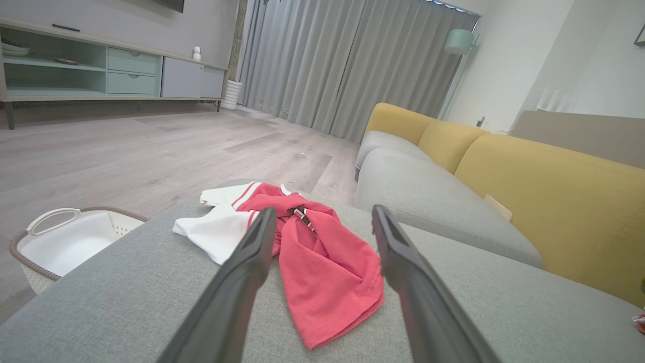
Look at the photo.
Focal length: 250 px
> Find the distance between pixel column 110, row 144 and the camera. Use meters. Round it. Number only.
1.32
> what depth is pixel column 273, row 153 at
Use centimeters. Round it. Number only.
205
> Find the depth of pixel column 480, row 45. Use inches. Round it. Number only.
110
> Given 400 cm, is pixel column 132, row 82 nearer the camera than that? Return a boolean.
true
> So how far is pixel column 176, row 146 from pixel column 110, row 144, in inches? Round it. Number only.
13
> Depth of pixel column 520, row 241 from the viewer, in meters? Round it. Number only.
0.77
